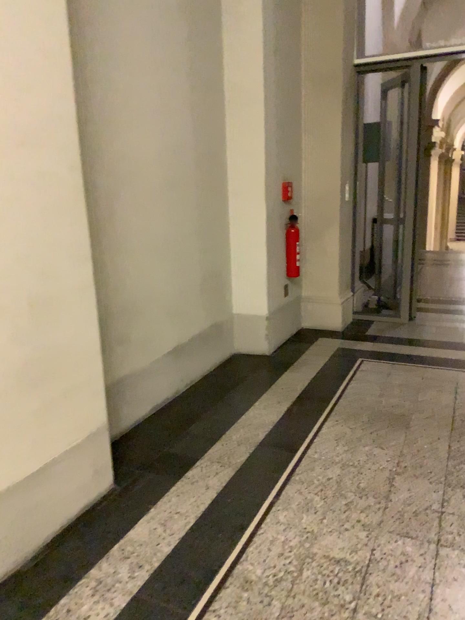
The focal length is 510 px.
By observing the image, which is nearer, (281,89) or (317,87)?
(281,89)

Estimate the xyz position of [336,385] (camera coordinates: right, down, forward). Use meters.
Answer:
(0.66, 0.52, 3.22)

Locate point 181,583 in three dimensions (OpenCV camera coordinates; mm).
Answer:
(-159, 898, 1638)

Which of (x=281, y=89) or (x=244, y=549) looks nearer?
(x=244, y=549)

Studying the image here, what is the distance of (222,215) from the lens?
3.63 metres

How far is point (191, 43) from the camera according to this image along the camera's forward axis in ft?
9.98

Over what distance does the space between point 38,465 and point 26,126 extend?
1.15 meters

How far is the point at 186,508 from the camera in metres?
2.02

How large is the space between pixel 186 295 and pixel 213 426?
0.89 meters

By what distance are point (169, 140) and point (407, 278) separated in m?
2.68

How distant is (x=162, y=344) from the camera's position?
9.74ft

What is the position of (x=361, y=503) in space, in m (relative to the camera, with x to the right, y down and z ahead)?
(0.51, 0.79, 2.01)

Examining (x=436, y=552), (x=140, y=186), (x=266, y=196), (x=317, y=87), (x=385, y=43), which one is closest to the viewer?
(x=436, y=552)

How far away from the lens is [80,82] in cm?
189

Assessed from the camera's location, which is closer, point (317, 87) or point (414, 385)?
point (414, 385)

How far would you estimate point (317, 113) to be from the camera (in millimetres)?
4141

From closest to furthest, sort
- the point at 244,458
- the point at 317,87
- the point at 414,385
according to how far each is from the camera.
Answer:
the point at 244,458, the point at 414,385, the point at 317,87

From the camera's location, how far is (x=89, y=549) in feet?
5.92

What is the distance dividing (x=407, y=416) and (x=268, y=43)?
255 centimetres

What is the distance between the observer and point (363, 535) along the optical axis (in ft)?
5.99

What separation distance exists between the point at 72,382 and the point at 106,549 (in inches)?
23.8

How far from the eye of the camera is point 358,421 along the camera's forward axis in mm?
2711

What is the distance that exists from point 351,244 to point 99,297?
2.78 meters
